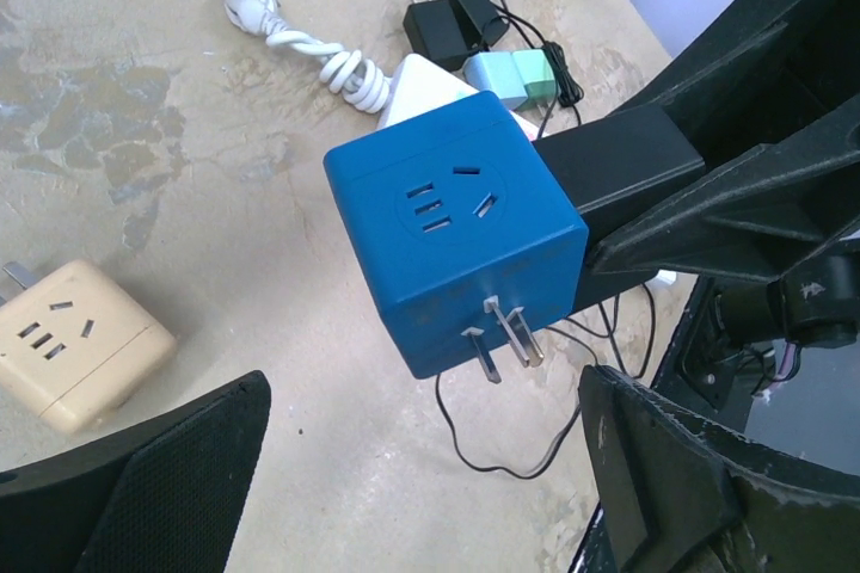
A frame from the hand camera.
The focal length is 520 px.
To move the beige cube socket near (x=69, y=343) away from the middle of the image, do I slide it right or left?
left
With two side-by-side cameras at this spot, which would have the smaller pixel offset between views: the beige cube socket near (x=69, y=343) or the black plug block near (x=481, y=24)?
the black plug block
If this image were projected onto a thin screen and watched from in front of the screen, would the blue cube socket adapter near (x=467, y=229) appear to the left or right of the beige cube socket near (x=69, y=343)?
right
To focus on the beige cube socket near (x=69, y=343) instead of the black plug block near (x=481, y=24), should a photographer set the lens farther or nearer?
nearer
